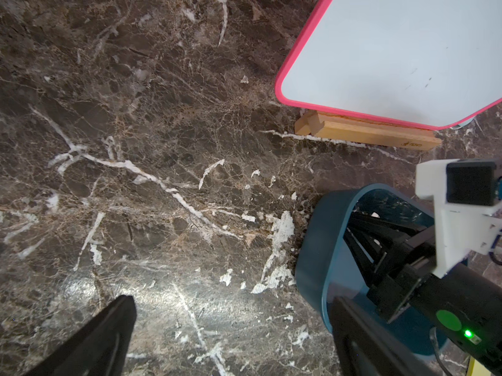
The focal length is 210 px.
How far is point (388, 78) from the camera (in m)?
0.189
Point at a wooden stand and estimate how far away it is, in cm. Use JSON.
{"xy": [327, 126], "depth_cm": 20.9}
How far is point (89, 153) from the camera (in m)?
0.195
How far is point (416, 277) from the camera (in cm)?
18.0
